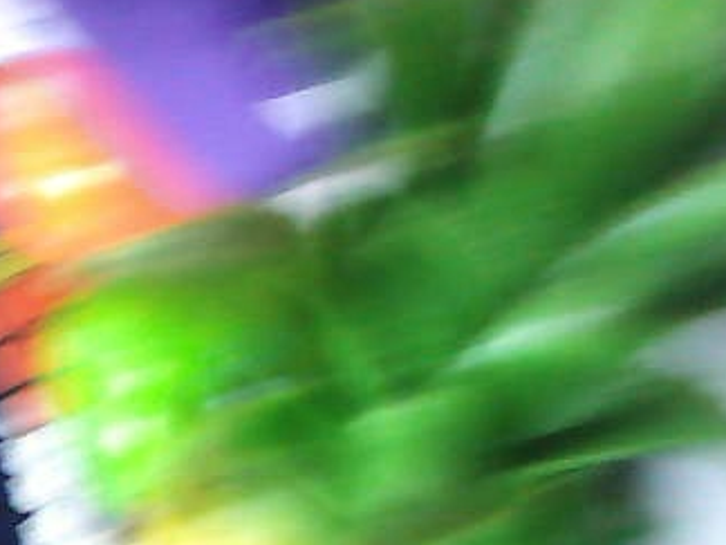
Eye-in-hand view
- At what distance from the camera does point <574, 342> appear (millimeters)? Reply in plain English.
- Estimated at 134 mm.
- At what distance from the camera does point <469, 348> appear (millimeters)? Reply in plain English.
- Estimated at 134 mm.
- At what distance from the camera does point <245, 63> appear (millimeters)? Reply in plain English.
- Estimated at 172 mm.
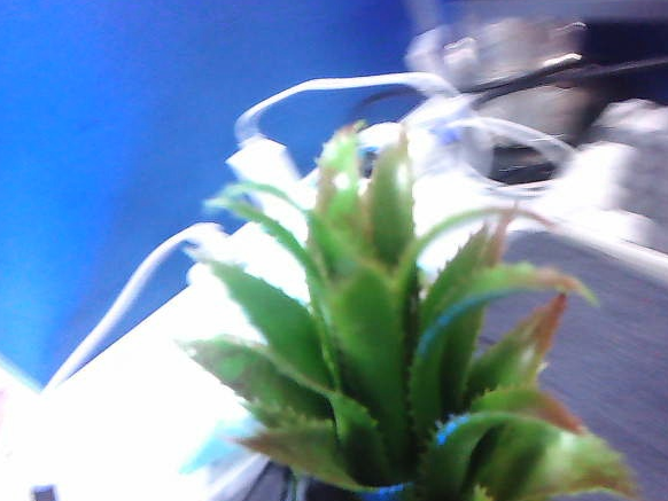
- At what distance from the camera does point <371, 480> appear (millimeters)? Reply in plain English.
- Estimated at 97 mm.
- At what distance from the camera does point <113, 64> appear (millimeters)? Reply in plain English.
- Estimated at 462 mm.
- At what distance from the camera does point <117, 39> appear (millimeters)? Reply in plain English.
- Estimated at 458 mm.
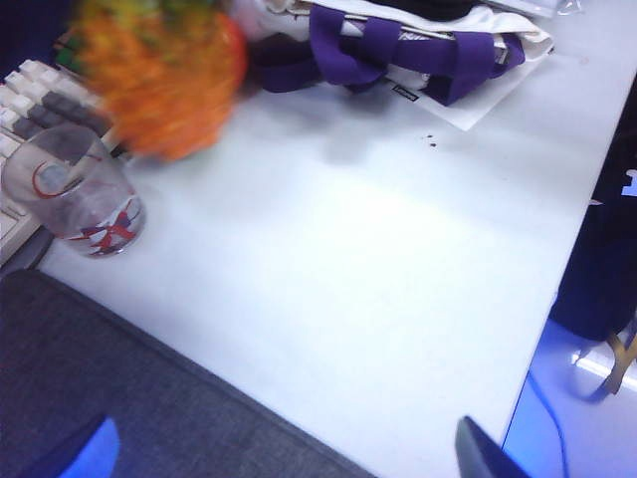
- At what distance from the camera does point <490, 280> appear (millimeters)? Reply in plain English.
- Estimated at 365 mm.
- At what distance from the camera does point <32, 30> appear (millimeters)? Reply in plain English.
- Estimated at 495 mm.
- At what distance from the camera does point <329, 29> appear (millimeters)? Reply in plain English.
- Estimated at 429 mm.
